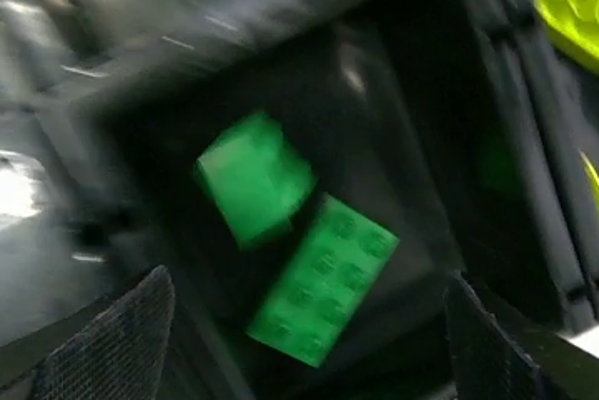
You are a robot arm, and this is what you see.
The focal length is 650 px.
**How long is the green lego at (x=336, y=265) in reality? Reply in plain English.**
Estimated 2.5in.

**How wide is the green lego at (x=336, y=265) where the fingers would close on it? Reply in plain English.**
1.3in wide.

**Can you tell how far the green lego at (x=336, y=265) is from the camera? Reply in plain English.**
Its depth is about 10.1in.

